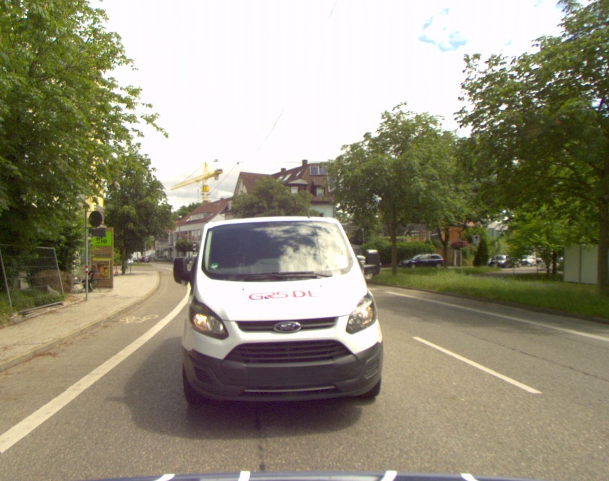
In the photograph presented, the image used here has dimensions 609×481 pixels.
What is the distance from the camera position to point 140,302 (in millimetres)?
14817

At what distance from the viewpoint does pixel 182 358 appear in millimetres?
3733

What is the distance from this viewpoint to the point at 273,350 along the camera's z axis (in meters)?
3.44

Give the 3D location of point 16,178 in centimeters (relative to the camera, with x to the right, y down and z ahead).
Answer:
(-646, -140, 890)

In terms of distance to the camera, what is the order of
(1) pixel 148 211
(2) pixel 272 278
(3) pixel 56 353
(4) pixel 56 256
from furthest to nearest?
(1) pixel 148 211, (4) pixel 56 256, (3) pixel 56 353, (2) pixel 272 278

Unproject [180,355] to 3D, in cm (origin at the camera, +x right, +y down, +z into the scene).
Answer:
(-117, 108, 387)

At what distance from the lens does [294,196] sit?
4138 cm

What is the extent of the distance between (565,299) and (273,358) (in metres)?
12.1

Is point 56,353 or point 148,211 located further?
point 148,211

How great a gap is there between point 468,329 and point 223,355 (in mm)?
7468

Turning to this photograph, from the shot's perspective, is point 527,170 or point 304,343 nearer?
point 304,343

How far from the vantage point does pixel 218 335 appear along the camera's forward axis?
3.56 metres

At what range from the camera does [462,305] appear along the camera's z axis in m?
14.1

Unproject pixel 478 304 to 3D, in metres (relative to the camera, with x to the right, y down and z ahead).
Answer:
(5.36, 2.04, 14.52)

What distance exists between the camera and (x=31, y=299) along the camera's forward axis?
12.7 metres

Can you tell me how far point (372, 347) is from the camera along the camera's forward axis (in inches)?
150

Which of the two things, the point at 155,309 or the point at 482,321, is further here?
the point at 155,309

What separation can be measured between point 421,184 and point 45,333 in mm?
16584

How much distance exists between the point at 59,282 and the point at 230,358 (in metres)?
12.2

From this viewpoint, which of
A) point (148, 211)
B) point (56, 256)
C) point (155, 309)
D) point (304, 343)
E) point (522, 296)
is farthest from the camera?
point (148, 211)

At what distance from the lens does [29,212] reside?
1080cm

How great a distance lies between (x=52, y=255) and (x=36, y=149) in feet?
20.7

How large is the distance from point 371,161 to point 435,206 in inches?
187
